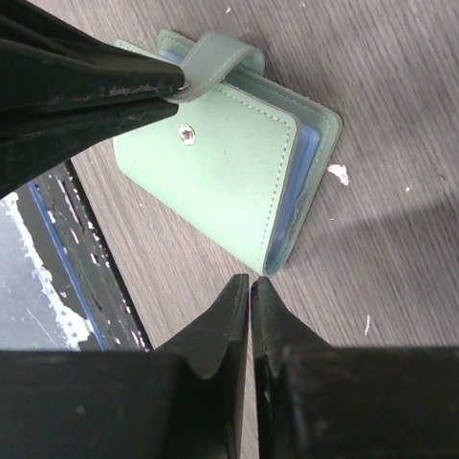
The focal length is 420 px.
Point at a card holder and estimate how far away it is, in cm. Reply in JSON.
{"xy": [219, 182], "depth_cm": 17.2}
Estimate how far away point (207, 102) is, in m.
0.16
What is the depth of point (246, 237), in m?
0.17
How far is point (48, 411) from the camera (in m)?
0.03
